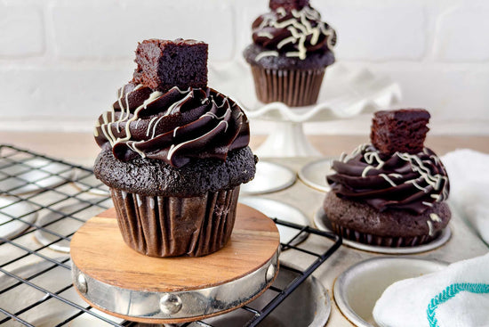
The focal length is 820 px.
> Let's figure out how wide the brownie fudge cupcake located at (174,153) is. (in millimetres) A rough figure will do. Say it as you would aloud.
seventy-five millimetres
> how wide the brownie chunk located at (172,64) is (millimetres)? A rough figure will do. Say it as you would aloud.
twenty-two millimetres
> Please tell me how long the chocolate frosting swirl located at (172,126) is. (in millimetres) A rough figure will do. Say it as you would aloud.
seventy-three millimetres
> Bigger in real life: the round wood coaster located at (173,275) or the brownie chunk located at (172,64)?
the round wood coaster
